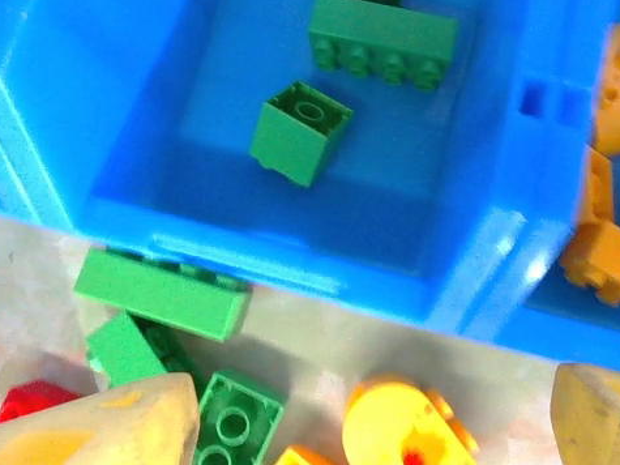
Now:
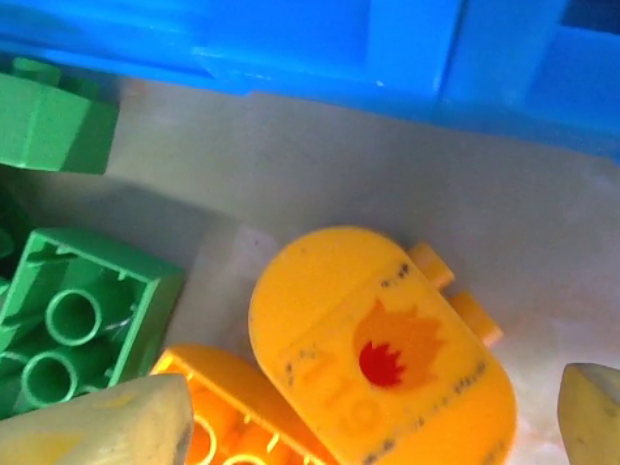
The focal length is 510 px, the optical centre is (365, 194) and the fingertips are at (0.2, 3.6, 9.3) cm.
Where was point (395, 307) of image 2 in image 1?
[423, 431]
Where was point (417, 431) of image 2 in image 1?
out of view
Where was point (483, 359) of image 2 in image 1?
[468, 461]
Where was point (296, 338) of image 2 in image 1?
[370, 446]
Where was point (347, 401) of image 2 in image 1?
out of view
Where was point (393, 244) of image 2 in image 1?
[423, 396]
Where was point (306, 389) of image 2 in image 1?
out of view
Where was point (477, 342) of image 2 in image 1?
[465, 452]
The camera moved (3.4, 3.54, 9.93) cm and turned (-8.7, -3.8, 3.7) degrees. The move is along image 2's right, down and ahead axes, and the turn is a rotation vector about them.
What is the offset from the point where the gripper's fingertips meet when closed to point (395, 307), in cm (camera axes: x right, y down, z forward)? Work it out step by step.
Same point in image 1: (423, 431)
Lens distortion: small
With the camera's turn undone = (423, 431) rotated by (8.7, 3.8, -3.7) degrees = (466, 339)
Parallax in x = 466 - 395 = 71 px
Pixels from centre = 466 - 365 = 101 px
Depth = (focal length · move right - pixels from centre · move ahead) / parallax = (510 · 3.4 - 101 · 9.93) / 71 = (1734 - 1002.93) / 71 = 731.07 / 71 = 10.3 cm
Right of the camera = (x - centre x) · depth / focal length = (395 - 365) · 10.3 / 510 = 0.6 cm
Down from the camera = (y - centre y) · depth / focal length = (307 - 194) · 10.3 / 510 = 2.3 cm
Offset = (right, down, depth) - fingertips = (0.6, 2.3, 10.3) - (0.2, 3.6, 9.3) = (0.4, -1.3, 1.0) cm
Is that point where the fingertips would close? maybe
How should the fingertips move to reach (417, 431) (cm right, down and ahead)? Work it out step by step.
Same point in image 1: out of view, so can't triangulate
Depth ≈ 10.3 cm
Right of the camera = (x - centre x) · depth / focal length = (417 - 365) · 10.3 / 510 = 1.1 cm
Down from the camera = (y - centre y) · depth / focal length = (431 - 194) · 10.3 / 510 = 4.8 cm
Offset = (right, down, depth) - fingertips = (1.1, 4.8, 10.3) - (0.2, 3.6, 9.3) = (0.9, 1.2, 1.0) cm
Is that point where the fingertips would close? maybe
